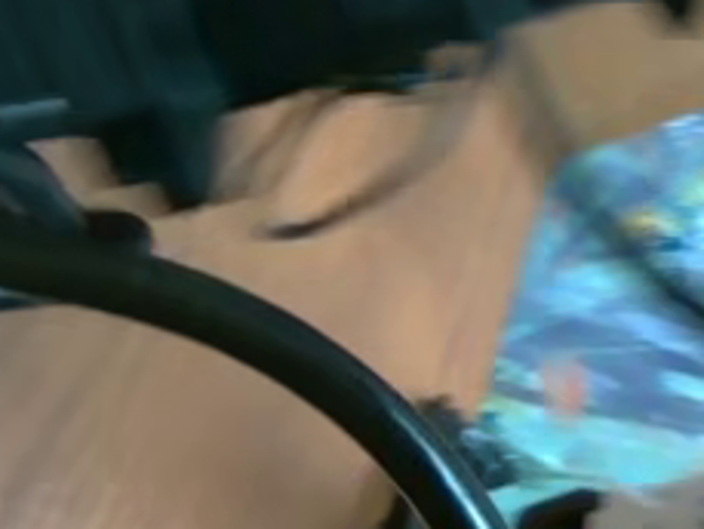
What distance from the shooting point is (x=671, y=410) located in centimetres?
120.9

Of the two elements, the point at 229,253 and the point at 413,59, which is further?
the point at 229,253

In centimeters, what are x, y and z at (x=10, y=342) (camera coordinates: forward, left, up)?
(45.1, 13.8, -3.2)

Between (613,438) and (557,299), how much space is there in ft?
0.783

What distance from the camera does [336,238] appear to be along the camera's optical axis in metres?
0.649

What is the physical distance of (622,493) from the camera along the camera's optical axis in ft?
1.494

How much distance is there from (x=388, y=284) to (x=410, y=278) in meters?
0.028

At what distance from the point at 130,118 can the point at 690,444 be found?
1.182 m

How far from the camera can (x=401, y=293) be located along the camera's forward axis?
0.688 meters

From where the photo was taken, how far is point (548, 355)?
122.1 centimetres

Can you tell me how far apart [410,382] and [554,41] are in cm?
41.2

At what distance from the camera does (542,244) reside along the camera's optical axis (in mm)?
1108

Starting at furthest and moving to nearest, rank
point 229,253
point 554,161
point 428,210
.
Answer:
1. point 554,161
2. point 428,210
3. point 229,253

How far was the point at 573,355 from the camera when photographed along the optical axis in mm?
1208

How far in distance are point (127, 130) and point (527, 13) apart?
76 millimetres

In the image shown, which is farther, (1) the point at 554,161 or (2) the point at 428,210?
(1) the point at 554,161

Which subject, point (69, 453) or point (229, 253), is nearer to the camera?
point (69, 453)

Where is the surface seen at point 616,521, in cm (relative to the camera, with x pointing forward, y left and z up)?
(44.6, -12.1, -11.8)

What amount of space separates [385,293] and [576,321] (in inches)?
21.90

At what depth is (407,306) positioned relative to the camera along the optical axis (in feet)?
2.256

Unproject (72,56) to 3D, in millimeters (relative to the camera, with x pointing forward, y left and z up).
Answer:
(168, 43, 33)

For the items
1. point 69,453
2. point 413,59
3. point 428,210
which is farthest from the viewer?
point 428,210

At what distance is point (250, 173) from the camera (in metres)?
0.599
